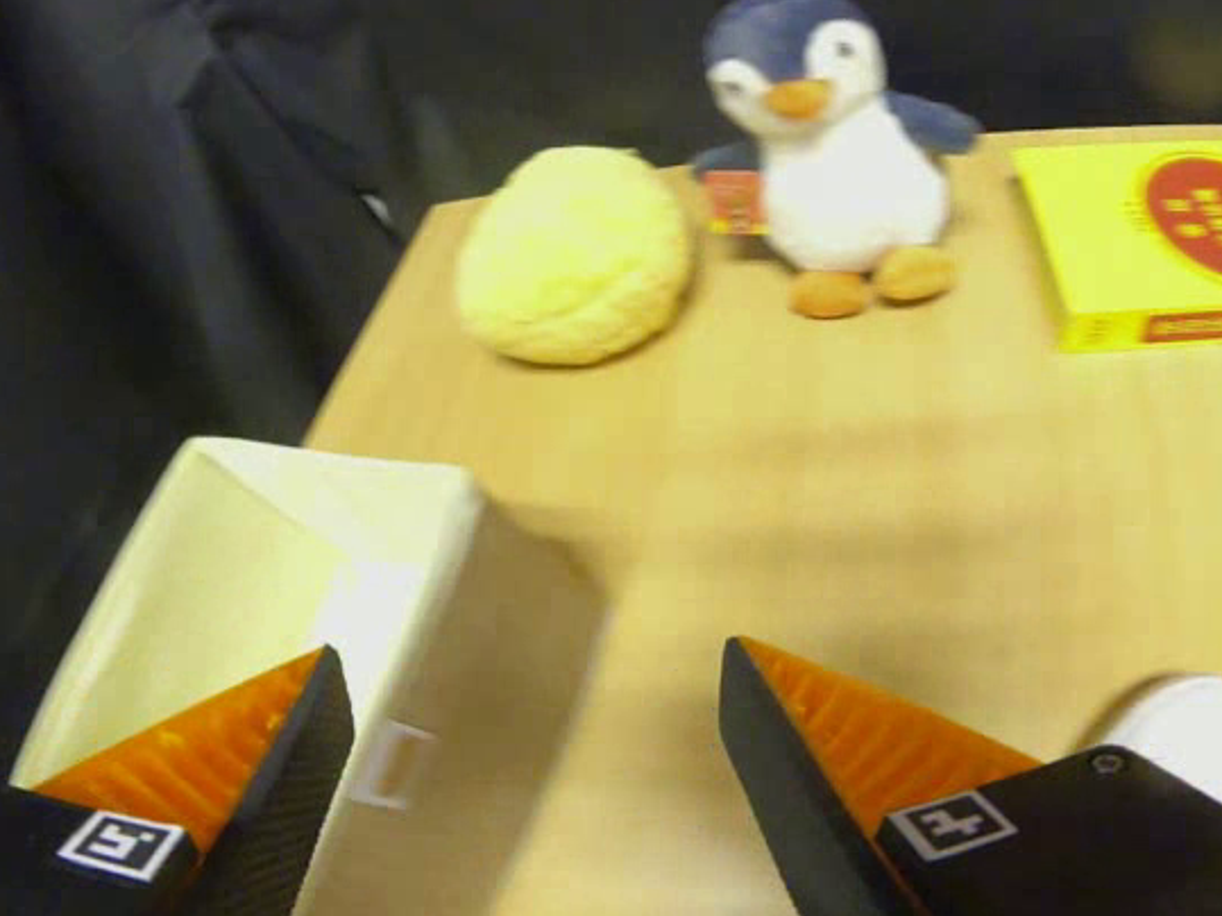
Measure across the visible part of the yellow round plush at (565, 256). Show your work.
Physical span ~ 14.6 cm
Edge pixels: (459, 256), (690, 256)
Apparent span = 690 - 459 = 231 px
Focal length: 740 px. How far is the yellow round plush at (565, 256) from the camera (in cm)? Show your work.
Distance from the camera = focal length * physical span / apparent span = 740 * 14.6 / 231 = 46.8 cm
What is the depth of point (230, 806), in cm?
8.2
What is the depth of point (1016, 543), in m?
0.301
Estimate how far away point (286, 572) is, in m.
0.424
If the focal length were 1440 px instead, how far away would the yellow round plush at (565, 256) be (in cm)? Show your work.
Distance from the camera = focal length * physical span / apparent span = 1440 * 14.6 / 231 = 91.0 cm
